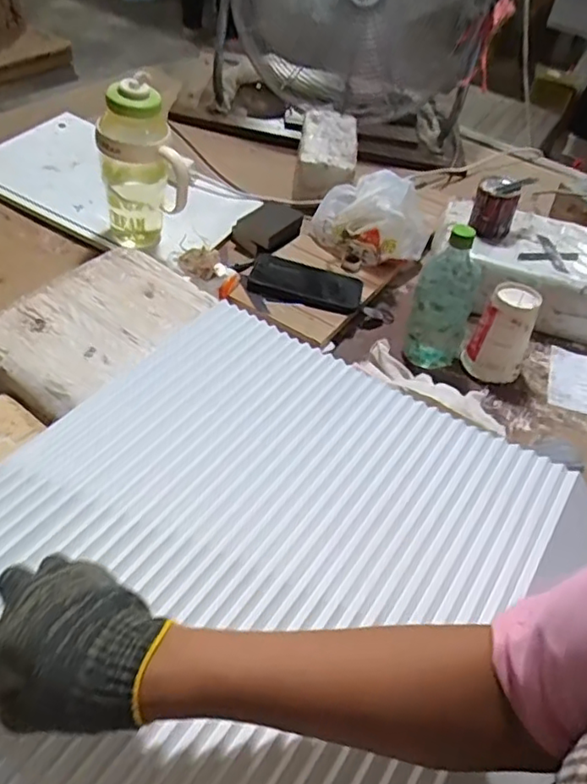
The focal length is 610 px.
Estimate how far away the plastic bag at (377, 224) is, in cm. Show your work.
Opposite edges: (308, 227), (430, 227)
Physical size: about 20.0 cm
Size in the image = 430 - 308 = 122 px
Distance from the camera = focal length * physical size / size in the image = 610 * 20.0 / 122 = 100.0 cm
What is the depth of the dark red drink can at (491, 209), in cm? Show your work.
Opposite edges: (502, 177), (486, 241)
Physical size: about 10.2 cm
Size in the image = sqrt((502 - 486)^2 + (241 - 177)^2) = 66 px
Distance from the camera = focal length * physical size / size in the image = 610 * 10.2 / 66 = 94.3 cm
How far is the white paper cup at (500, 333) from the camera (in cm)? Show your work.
Opposite edges: (515, 282), (484, 382)
Physical size: about 14.8 cm
Size in the image = sqrt((515 - 484)^2 + (382 - 282)^2) = 105 px
Distance from the camera = focal length * physical size / size in the image = 610 * 14.8 / 105 = 86.0 cm
